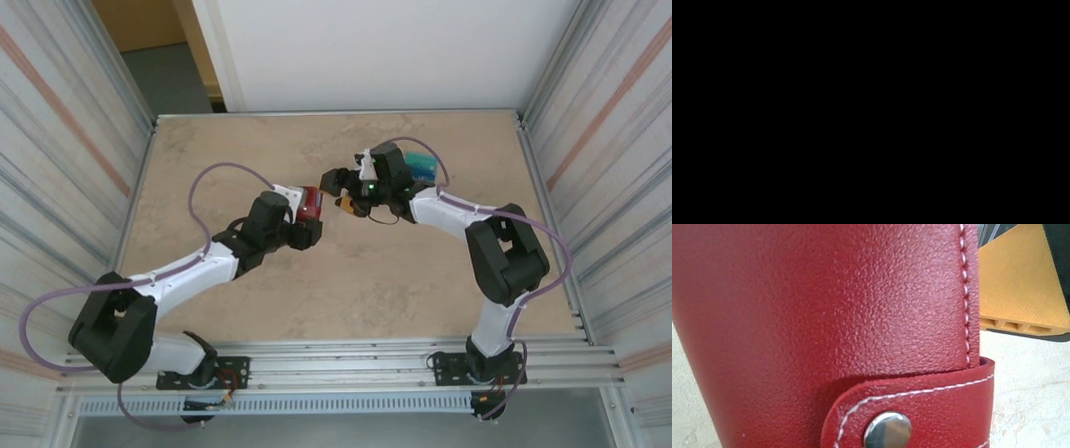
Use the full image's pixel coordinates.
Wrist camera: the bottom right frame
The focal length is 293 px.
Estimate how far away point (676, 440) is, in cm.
18.3
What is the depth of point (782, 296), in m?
0.050
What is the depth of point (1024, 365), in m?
0.271
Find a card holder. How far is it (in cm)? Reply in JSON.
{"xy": [816, 336], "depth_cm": 5.3}
